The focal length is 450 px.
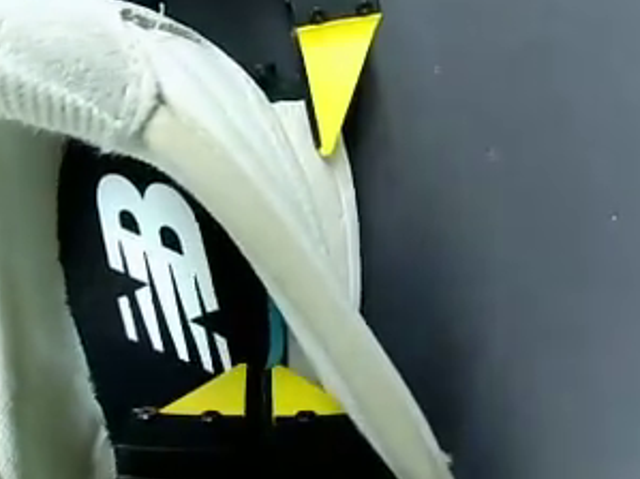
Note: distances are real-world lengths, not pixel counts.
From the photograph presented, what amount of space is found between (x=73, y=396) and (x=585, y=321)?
6.10 inches

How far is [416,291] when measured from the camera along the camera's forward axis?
0.459ft

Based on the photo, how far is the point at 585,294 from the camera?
13.4 centimetres

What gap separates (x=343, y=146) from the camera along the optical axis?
0.425 feet

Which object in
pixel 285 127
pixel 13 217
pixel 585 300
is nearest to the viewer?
pixel 13 217

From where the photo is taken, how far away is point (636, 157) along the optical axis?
0.128m

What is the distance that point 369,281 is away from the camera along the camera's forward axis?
5.55 inches

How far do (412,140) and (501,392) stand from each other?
0.295ft

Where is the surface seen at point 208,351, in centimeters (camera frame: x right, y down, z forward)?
(-2.8, 2.9, 11.0)

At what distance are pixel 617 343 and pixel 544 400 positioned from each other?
34 millimetres

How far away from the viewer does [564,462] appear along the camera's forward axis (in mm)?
140

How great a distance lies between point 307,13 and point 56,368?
0.098 meters

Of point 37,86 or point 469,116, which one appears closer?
point 37,86

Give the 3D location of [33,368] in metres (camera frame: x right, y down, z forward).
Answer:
(-0.058, 0.028, 0.077)

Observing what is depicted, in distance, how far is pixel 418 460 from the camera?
0.238 feet

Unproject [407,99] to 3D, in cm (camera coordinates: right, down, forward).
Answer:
(2.8, -4.3, 13.5)

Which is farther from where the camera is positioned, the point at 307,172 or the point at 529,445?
the point at 529,445

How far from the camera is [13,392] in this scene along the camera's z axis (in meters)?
0.070

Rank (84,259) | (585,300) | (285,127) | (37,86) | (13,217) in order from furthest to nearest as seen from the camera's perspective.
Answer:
(585,300) > (285,127) > (84,259) > (13,217) > (37,86)

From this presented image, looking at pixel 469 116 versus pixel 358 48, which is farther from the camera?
pixel 469 116

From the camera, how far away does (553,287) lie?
13.5cm

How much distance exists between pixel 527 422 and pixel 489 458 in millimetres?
19

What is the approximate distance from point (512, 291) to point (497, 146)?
0.046m
